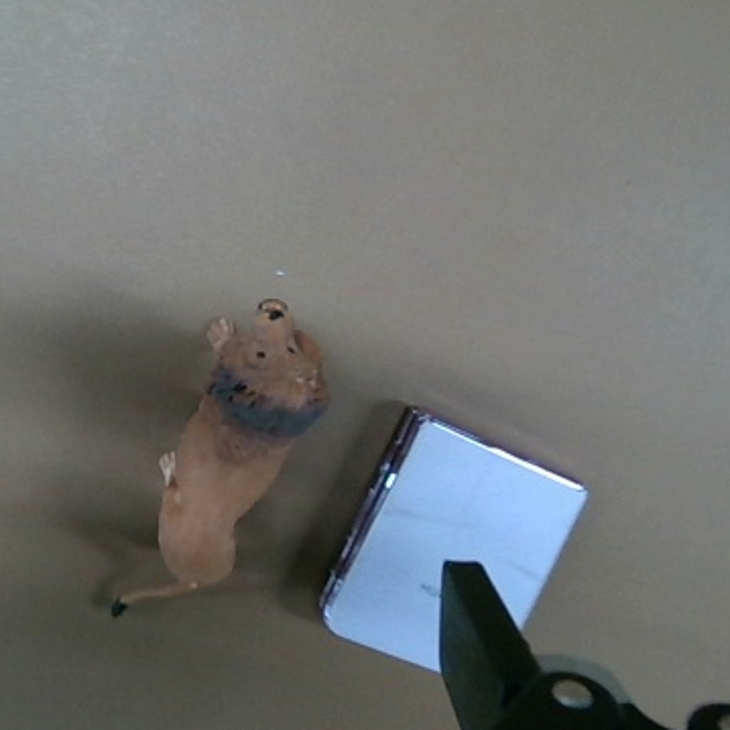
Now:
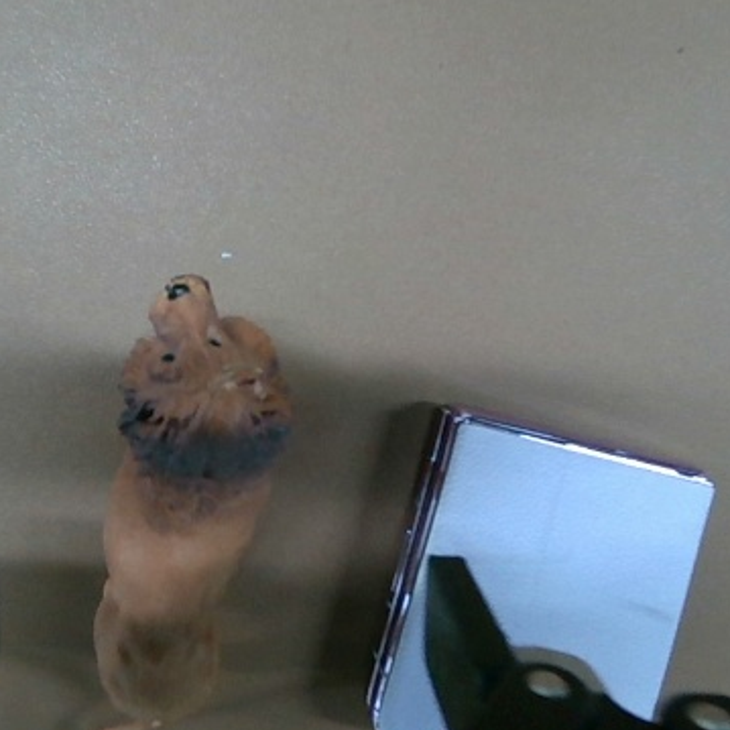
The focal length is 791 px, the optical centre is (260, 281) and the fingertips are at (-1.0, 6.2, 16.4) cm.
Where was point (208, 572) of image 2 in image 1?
[248, 492]
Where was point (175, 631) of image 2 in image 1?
[221, 528]
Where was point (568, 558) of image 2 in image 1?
[477, 526]
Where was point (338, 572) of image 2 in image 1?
[314, 508]
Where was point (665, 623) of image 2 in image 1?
[534, 581]
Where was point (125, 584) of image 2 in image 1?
[190, 492]
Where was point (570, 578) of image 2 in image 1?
[476, 540]
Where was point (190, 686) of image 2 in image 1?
[220, 565]
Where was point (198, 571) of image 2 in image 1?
[243, 491]
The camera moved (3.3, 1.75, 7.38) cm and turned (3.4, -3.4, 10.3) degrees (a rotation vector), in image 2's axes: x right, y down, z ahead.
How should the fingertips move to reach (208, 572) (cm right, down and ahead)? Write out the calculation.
In image 1: (248, 492)
Lens distortion: small
With the camera's turn undone = (248, 492) rotated by (-3.4, 3.4, -10.3) degrees = (338, 538)
Disparity in x = 338 - 208 = 130 px
Pixels from centre = 338 - 260 = 78 px
Depth = (focal length * move right - pixels from centre * move ahead) / disparity = (791 * 3.3 - 78 * 7.38) / 130 = (2610.3 - 575.64) / 130 = 2034.66 / 130 = 15.7 cm
Right of the camera = (x - centre x) * depth / focal length = (208 - 260) * 15.7 / 791 = -1.0 cm
Down from the camera = (y - centre y) * depth / focal length = (572 - 281) * 15.7 / 791 = 5.8 cm
From the fingertips = (right, down, depth) - fingertips = (-1.0, 5.8, 15.7) - (-1.0, 6.2, 16.4) = (0.0, -0.4, -0.7) cm
Between the fingers? yes
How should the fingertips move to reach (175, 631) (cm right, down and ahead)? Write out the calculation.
In image 1: (221, 528)
Lens distortion: small
With the camera's turn undone = (221, 528) rotated by (-3.4, 3.4, -10.3) degrees = (317, 579)
Disparity in x = 317 - 175 = 142 px
Pixels from centre = 317 - 260 = 57 px
Depth = (focal length * move right - pixels from centre * move ahead) / disparity = (791 * 3.3 - 57 * 7.38) / 142 = (2610.3 - 420.66) / 142 = 2189.64 / 142 = 15.4 cm
Right of the camera = (x - centre x) * depth / focal length = (175 - 260) * 15.4 / 791 = -1.7 cm
Down from the camera = (y - centre y) * depth / focal length = (631 - 281) * 15.4 / 791 = 6.8 cm
From the fingertips = (right, down, depth) - fingertips = (-1.7, 6.8, 15.4) - (-1.0, 6.2, 16.4) = (-0.7, 0.6, -1.0) cm
Between the fingers? yes
